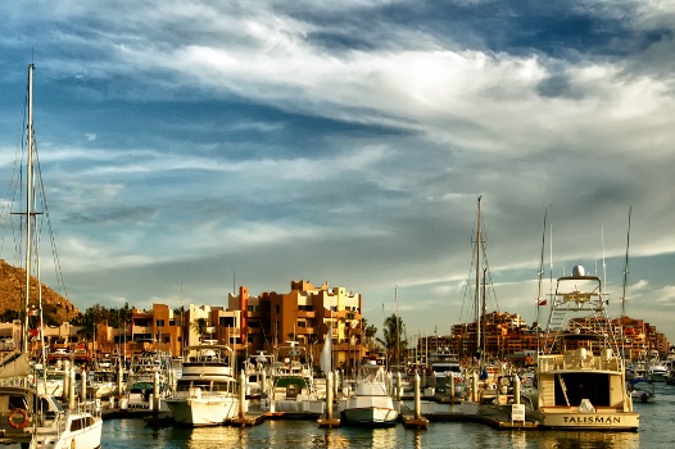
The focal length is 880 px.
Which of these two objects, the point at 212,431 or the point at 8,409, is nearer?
the point at 8,409

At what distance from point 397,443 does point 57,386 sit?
39.1m

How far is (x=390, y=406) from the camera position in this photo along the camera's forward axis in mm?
59932

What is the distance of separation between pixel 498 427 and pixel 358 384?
418 inches

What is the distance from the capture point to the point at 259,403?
7550 centimetres

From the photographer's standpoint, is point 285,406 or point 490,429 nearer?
point 490,429

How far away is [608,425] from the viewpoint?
53.9 metres

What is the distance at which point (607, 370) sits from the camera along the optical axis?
5436 centimetres

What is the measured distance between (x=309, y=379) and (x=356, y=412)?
1769 cm

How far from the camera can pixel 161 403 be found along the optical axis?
68.6 metres

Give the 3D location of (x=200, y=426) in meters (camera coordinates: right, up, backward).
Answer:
(-8.95, -13.28, -56.49)

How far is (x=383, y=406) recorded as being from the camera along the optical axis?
59.6 metres

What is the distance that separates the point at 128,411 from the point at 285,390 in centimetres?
1396

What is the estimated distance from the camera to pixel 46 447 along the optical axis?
36567 mm

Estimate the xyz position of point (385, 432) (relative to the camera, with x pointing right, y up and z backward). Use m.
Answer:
(3.08, -13.43, -56.17)

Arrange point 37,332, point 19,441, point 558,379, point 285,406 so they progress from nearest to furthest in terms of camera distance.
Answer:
point 19,441
point 37,332
point 558,379
point 285,406

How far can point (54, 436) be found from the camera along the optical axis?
1451 inches

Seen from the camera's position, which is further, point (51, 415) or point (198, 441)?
point (198, 441)

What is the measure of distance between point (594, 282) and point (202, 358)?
28566 mm

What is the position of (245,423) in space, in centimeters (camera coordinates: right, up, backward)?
(-621, -1356, -5864)

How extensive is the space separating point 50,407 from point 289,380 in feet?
124

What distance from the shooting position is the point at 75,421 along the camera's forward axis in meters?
39.8

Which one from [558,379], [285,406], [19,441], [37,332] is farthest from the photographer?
[285,406]
